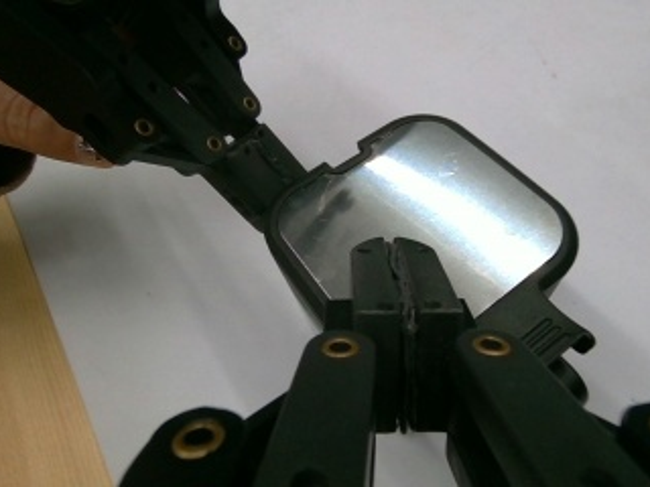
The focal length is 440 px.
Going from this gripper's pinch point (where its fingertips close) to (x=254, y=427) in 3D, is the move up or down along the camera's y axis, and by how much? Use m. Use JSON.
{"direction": "down", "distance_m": 0.019}

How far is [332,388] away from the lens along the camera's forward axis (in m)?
0.06

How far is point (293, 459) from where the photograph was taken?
0.05 metres

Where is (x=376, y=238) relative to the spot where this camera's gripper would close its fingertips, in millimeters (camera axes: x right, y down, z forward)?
(-2, -8, 3)

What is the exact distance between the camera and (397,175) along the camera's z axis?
0.14 m

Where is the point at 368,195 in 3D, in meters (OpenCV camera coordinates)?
(0.014, -0.015, 0.136)

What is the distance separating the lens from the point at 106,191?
273 millimetres

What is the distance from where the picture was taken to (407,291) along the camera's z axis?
0.279ft

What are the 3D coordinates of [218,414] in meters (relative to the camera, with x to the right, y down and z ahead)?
(-0.014, 0.023, 0.060)

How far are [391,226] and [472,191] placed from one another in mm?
31

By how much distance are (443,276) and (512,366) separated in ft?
0.09

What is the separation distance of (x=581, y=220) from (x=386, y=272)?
0.554ft

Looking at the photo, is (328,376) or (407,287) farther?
(407,287)

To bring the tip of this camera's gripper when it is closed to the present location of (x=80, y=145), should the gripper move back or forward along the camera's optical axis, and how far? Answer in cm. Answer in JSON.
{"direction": "forward", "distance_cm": 3.6}

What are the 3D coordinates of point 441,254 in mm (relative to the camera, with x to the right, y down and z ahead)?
(29, 3, 106)

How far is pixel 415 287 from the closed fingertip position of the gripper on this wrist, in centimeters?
2.8

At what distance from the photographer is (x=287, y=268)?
0.13 meters

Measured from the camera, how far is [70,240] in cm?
25.7

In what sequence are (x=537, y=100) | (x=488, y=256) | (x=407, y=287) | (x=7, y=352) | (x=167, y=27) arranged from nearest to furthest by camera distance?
1. (x=407, y=287)
2. (x=488, y=256)
3. (x=167, y=27)
4. (x=7, y=352)
5. (x=537, y=100)

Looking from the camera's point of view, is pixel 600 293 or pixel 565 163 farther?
pixel 565 163

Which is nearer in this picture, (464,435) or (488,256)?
(464,435)

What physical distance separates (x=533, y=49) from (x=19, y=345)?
34.5 cm

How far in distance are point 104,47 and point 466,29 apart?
26.1cm

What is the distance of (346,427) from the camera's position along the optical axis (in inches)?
2.13

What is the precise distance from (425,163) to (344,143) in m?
0.13

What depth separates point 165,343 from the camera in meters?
0.21

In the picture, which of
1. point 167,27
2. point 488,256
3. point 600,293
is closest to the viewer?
point 488,256
